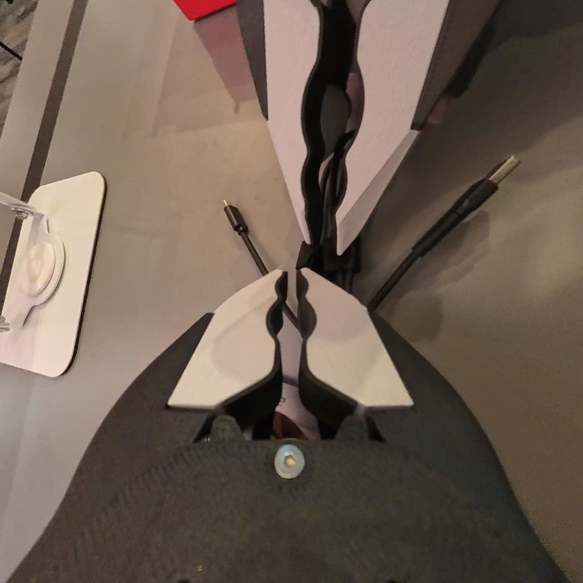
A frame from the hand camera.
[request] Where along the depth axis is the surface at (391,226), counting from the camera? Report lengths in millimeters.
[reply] 147 mm.
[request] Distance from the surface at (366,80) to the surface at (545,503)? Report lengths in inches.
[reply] ~7.3 in
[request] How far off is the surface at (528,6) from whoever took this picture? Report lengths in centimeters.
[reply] 13.5 cm.
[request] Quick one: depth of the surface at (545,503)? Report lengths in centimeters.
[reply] Its depth is about 10.4 cm.
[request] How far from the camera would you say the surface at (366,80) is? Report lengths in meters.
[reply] It's roughly 0.087 m from the lens.
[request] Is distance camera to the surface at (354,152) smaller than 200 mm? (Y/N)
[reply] Y
